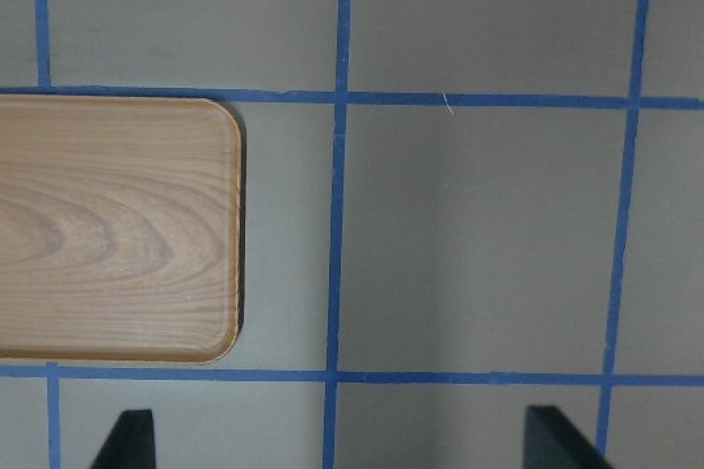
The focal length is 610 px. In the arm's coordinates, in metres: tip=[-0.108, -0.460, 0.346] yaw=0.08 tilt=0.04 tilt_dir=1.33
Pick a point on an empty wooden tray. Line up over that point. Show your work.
Empty wooden tray: pixel (57, 223)
Spot straight below the gripper: (301, 241)
Offset right in the picture ~ -0.205 m
Offset up in the picture ~ 0.021 m
Picture right, in the arm's axes = (cos(yaw), sin(yaw)) = (cos(0.08), sin(0.08)) = (0.997, 0.080)
Picture up, in the arm's axes = (-sin(yaw), cos(yaw)) = (-0.080, 0.997)
Move = offset right * picture right + offset up * picture up = -0.205 * (0.997, 0.080) + 0.021 * (-0.080, 0.997) = (-0.206, 0.005) m
Goal = tip + move = (-0.108, -0.460) + (-0.206, 0.005) = (-0.314, -0.455) m
Length of the move = sqrt((-0.206)**2 + 0.005**2) = 0.206 m
Lined up already (within 0.02 m)? 0.206 >= 0.02, so no
